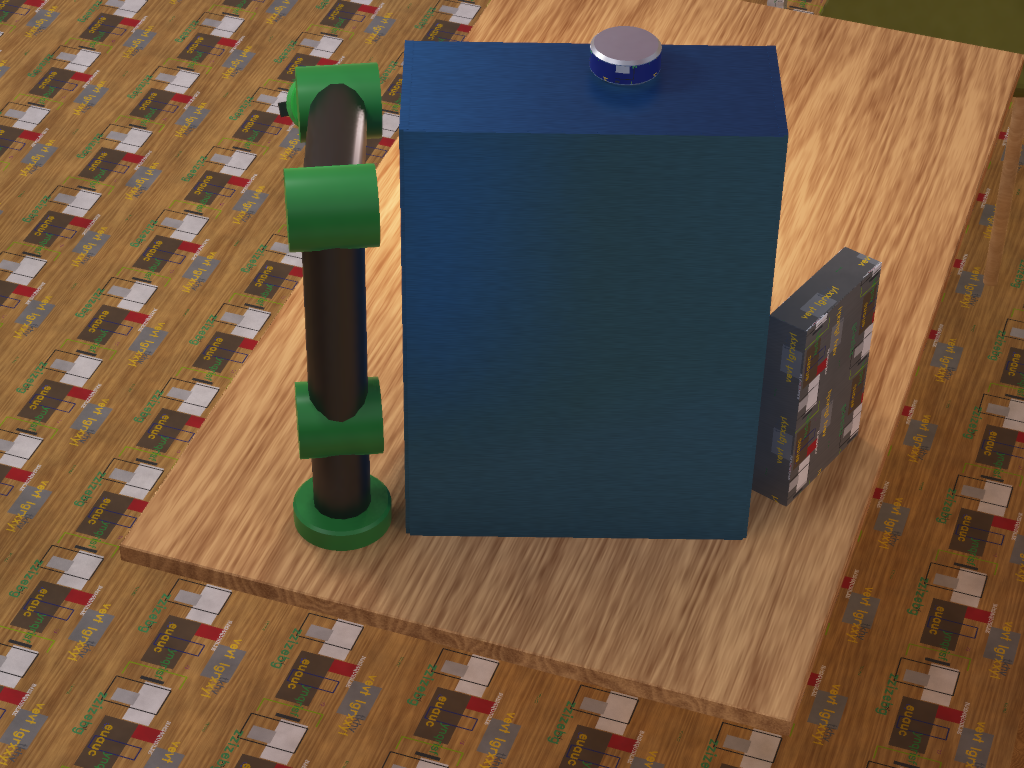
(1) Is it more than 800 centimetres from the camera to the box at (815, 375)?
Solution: No
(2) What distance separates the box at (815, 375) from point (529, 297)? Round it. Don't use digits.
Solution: Forty-three centimetres
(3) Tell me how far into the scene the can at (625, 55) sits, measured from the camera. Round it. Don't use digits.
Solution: Two hundred ninety-two centimetres
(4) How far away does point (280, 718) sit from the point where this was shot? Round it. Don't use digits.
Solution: Three hundred ninety centimetres
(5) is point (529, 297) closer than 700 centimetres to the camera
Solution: Yes
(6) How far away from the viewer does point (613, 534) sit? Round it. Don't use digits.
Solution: Three hundred twenty-seven centimetres
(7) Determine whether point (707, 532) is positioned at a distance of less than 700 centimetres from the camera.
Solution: Yes
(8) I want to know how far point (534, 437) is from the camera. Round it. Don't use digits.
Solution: Three hundred sixteen centimetres
